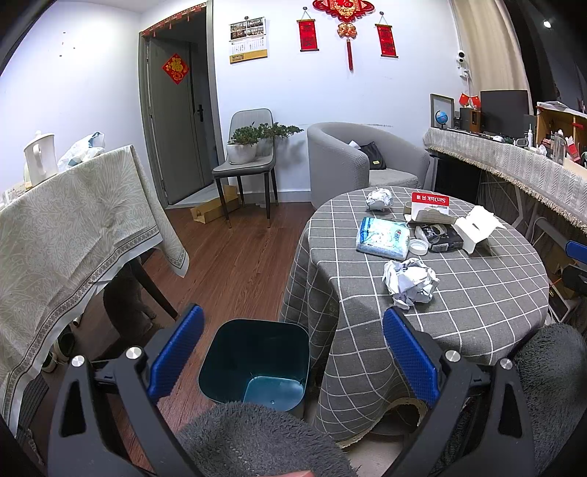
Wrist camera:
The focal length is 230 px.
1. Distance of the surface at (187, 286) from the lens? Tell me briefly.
1.06 meters from the camera.
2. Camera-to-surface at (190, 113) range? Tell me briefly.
2.19 meters from the camera.
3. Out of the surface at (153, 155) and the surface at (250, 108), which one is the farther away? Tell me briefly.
The surface at (153, 155) sits farther back.
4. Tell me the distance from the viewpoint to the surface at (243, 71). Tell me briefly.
I'd say 1.41 meters.
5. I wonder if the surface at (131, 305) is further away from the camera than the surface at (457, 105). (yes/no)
no
